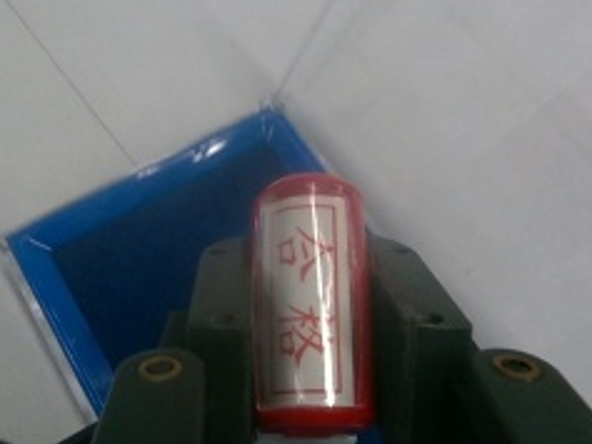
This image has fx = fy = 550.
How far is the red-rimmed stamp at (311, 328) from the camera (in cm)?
9.3
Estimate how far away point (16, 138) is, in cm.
16.6
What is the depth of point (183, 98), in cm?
17.6
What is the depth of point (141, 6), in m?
0.19
